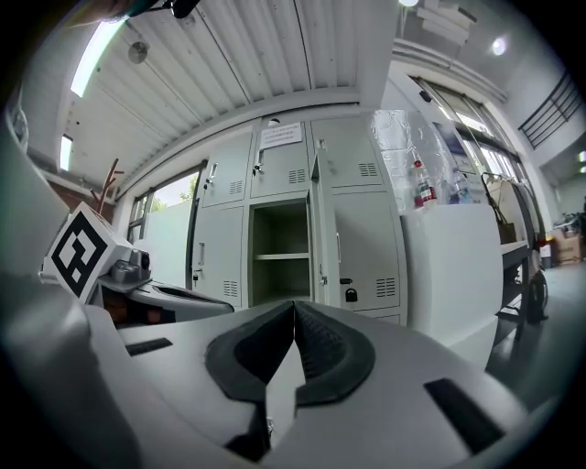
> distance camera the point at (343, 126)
~554 mm
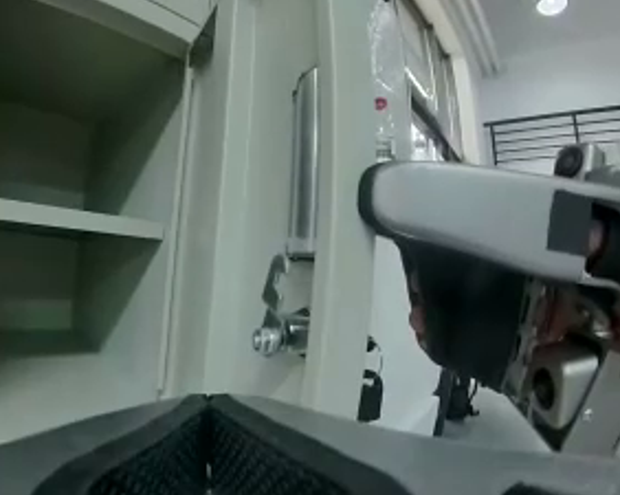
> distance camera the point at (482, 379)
~163 mm
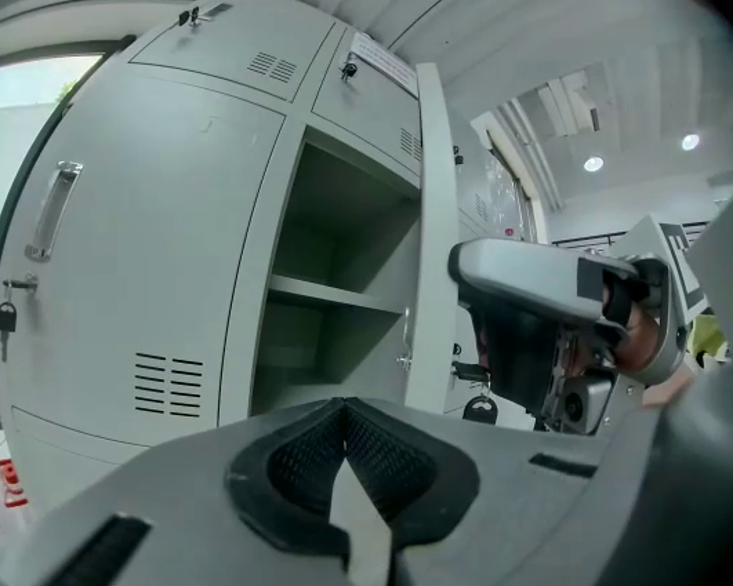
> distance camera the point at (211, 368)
~161 mm
